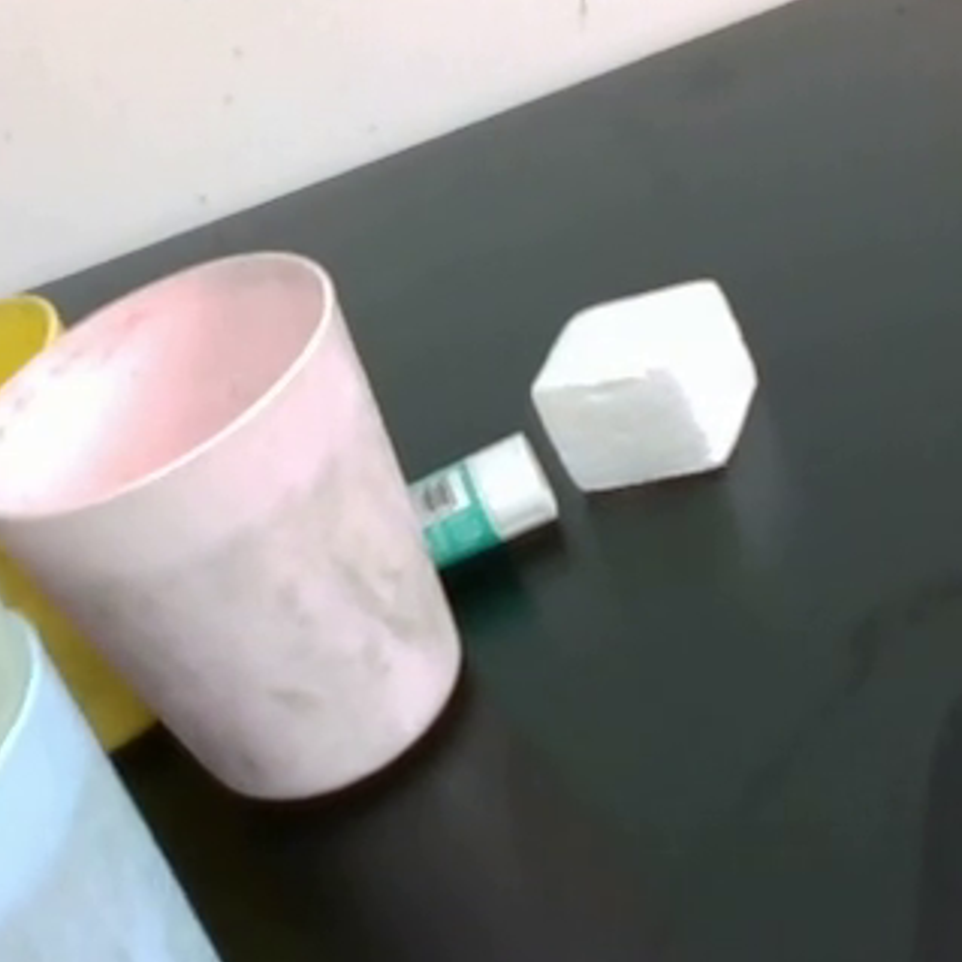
Q: How wide do my fingers need to spread to hold the white faceted block at (643, 393) in centimetres? Roughly is fine. Leave out the unit.
A: 5
Q: What depth would a depth sensor at the camera report for the white faceted block at (643, 393) in centimetres? Roughly is fine. Leave out the unit.
A: 40
